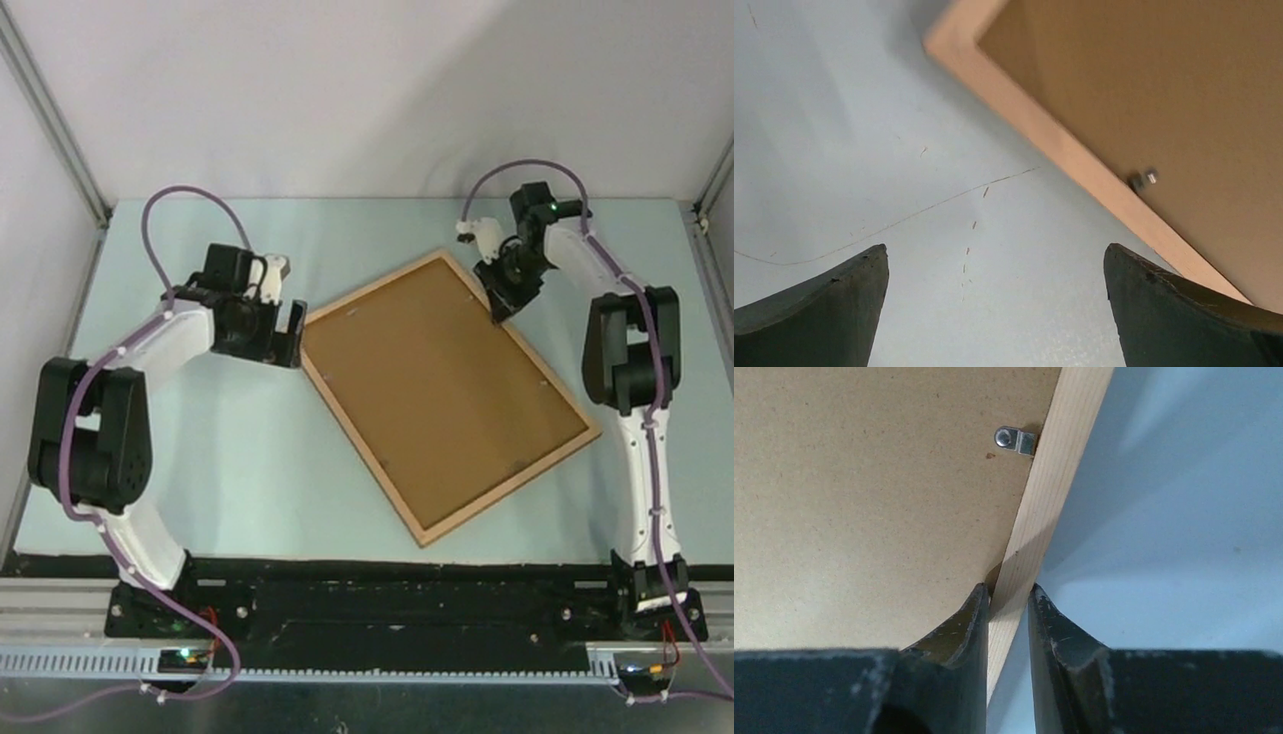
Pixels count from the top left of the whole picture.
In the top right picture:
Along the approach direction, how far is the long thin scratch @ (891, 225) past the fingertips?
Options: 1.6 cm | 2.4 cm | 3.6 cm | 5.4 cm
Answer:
3.6 cm
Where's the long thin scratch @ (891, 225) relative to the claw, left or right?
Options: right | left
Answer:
left
